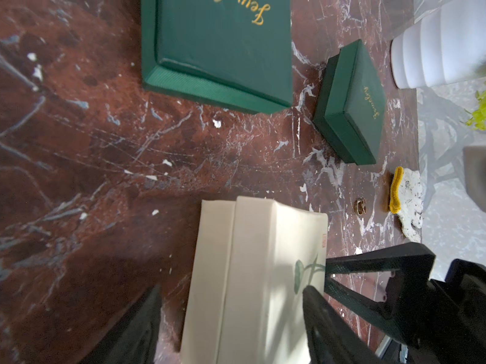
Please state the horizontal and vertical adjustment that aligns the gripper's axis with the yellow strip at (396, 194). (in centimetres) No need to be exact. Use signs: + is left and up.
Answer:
(-28, -9)
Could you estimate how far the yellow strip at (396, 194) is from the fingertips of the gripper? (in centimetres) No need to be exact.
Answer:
38
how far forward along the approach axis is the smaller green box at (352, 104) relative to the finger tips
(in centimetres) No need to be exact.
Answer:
13
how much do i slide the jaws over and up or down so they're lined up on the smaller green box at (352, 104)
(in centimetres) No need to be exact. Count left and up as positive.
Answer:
(-11, +6)
